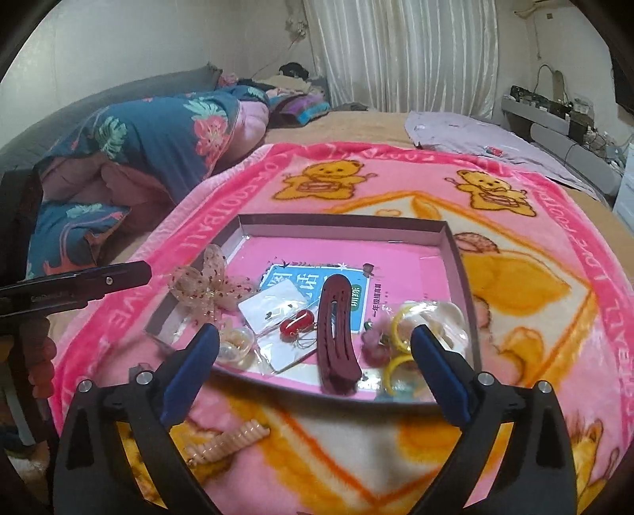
[request] How much is the distance from the shallow box tray at pixel x=340, y=220 to the lilac sheet at pixel x=475, y=130, in centimetres? Return JSON.
[reply] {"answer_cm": 113.7}
[request] The peach spiral coil at pixel x=226, y=439 and the pink blanket at pixel x=515, y=277: how much farther off is the second one, in centimetres? Return JSON.
[reply] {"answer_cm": 9.7}
[request] If you measured from the camera, would point x=126, y=382 or the folded floral quilt at pixel x=158, y=130 be closer? Return JSON.
[reply] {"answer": "point x=126, y=382"}
[request] Which one is closer to the lens, the white earring card at pixel x=273, y=313 or the lilac sheet at pixel x=475, y=130, in this image? Return JSON.
[reply] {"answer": "white earring card"}
[request] Depth ordering question: the sheer spotted bow at pixel x=206, y=285 in front of point x=471, y=202 relative to the camera? Return JSON.
[reply] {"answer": true}
[request] Which is more close to camera, the dark red hair clip at pixel x=337, y=336 or the shallow box tray at pixel x=340, y=220? Return JSON.
[reply] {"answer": "dark red hair clip"}
